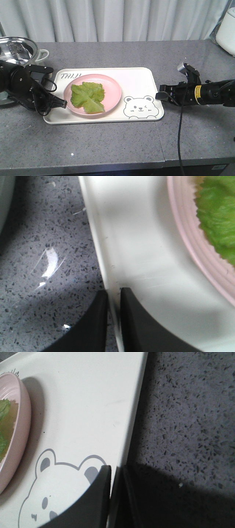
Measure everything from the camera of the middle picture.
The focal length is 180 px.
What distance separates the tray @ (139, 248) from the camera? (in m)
0.135 m
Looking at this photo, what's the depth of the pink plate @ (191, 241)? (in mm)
112 mm
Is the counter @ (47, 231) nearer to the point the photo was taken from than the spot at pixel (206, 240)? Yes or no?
no
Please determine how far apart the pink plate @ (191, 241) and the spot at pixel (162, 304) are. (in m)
0.049 m
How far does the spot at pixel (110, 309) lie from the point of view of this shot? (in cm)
12.8 cm
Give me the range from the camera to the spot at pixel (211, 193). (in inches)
4.6 in
